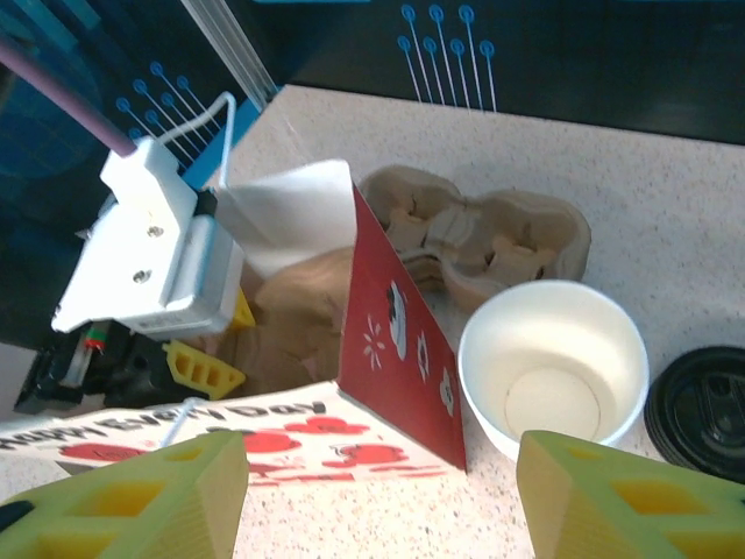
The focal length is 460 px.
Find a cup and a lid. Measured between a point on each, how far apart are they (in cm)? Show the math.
Cup: pixel (552, 355), depth ≈ 29.9 cm
Lid: pixel (694, 410), depth ≈ 30.9 cm
Gap across the image ≈ 10.9 cm
Depth gap = 30.9 - 29.9 = 1.0 cm
Total distance = √(gap across the image² + depth gap²) = √(10.9² + 1.0²) = 10.9 cm
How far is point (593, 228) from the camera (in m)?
0.444
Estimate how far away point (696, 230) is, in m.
0.408
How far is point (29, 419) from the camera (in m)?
0.203
